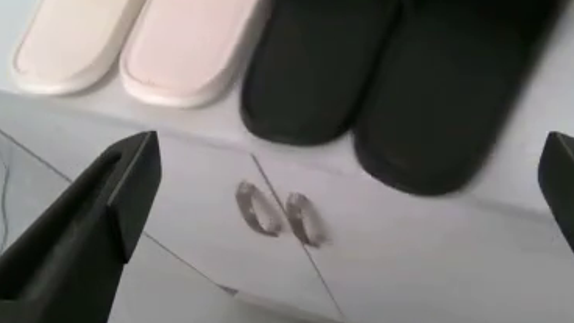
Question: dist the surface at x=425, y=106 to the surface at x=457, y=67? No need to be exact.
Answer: 4 centimeters.

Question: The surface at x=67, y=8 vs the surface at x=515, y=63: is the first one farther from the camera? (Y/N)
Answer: Y.

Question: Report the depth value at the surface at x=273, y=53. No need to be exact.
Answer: 41 centimeters.

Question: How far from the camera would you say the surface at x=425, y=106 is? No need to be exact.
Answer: 36 centimeters.

